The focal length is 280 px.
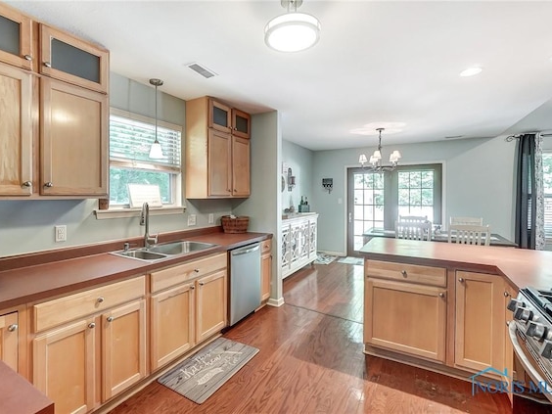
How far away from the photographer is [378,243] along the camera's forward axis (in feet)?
9.14

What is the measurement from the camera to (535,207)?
15.3ft

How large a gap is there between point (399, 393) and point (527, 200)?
14.6 ft

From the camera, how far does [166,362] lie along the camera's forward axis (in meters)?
2.05

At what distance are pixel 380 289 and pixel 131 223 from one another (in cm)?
223

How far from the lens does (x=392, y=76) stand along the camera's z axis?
248cm

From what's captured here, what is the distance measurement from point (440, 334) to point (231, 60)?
2610 millimetres

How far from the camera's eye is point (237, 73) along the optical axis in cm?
236

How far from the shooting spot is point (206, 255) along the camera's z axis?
7.88 feet

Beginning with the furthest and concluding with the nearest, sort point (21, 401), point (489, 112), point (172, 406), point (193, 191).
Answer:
point (489, 112) > point (193, 191) > point (172, 406) > point (21, 401)

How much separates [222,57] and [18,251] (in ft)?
6.36

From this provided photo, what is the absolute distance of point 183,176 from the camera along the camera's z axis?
118 inches

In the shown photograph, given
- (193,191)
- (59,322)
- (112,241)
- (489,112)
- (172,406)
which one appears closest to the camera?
(59,322)

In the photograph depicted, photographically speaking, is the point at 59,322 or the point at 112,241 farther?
the point at 112,241

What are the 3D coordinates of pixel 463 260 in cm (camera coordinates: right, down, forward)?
(136, 39, 209)

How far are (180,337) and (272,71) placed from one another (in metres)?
2.30

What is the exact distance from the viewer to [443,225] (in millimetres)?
5417

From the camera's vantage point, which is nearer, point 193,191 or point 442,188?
point 193,191

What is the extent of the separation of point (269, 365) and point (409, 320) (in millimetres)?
1165

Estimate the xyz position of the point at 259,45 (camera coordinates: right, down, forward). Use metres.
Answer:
(-0.12, -1.12, 1.92)

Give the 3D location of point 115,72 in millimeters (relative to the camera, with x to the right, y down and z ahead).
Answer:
(-1374, -1148, 2305)

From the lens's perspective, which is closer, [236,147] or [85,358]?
[85,358]

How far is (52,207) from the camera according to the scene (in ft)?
6.20
